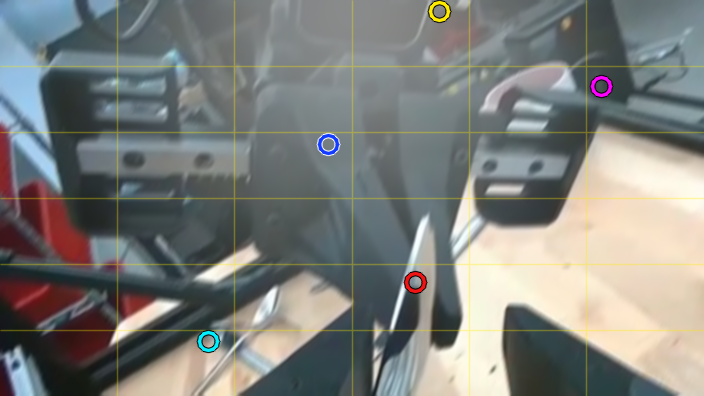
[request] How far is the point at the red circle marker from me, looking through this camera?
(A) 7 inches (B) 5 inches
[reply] (B) 5 inches
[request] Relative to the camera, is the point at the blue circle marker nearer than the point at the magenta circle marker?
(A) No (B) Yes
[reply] (B) Yes
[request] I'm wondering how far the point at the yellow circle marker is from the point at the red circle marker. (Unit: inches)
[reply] 4 inches
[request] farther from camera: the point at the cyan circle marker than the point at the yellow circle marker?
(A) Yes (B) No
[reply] (A) Yes
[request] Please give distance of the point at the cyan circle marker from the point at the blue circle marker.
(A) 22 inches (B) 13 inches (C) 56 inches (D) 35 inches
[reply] (A) 22 inches
